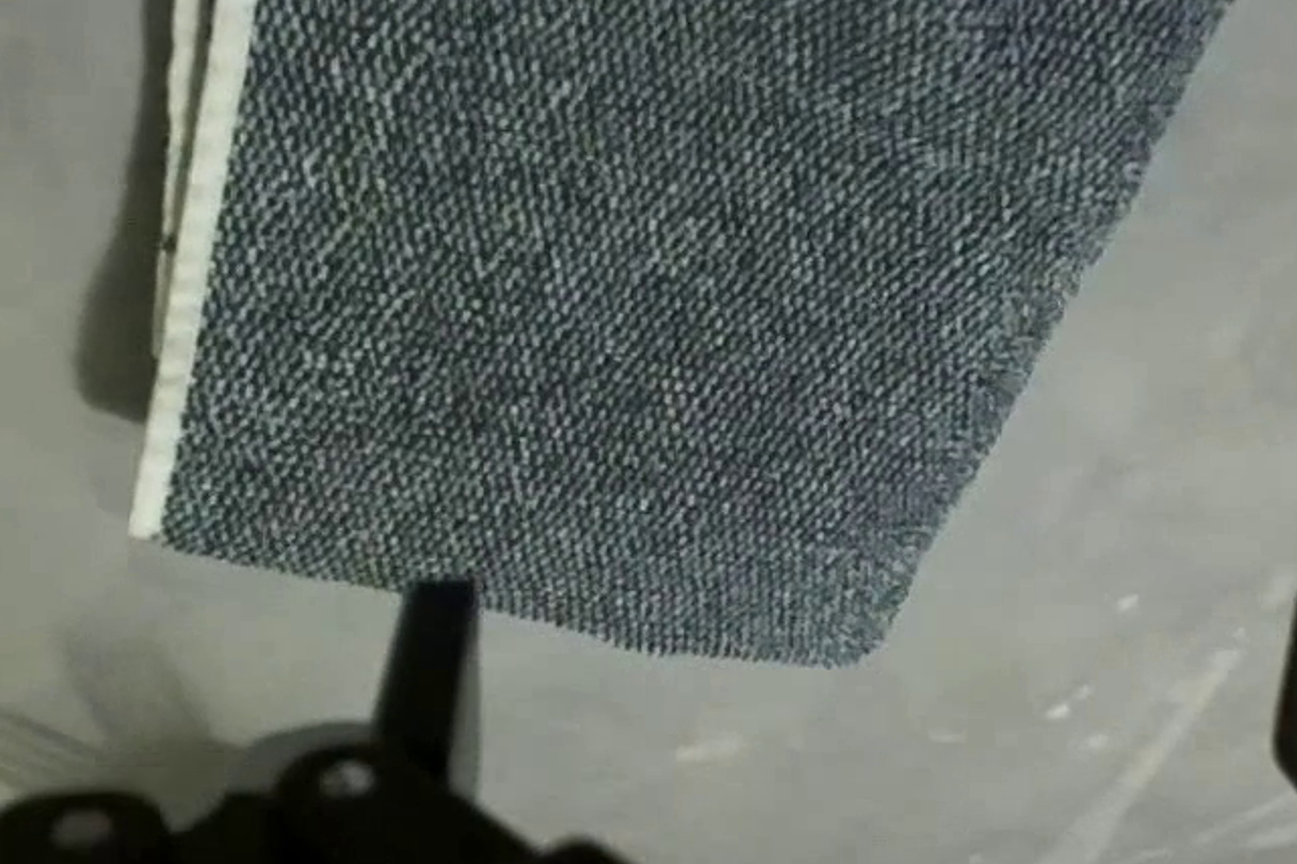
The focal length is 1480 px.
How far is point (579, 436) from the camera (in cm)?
38.3
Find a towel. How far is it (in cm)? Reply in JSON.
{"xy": [707, 27], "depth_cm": 32.3}
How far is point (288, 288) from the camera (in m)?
0.339
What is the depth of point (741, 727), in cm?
50.3
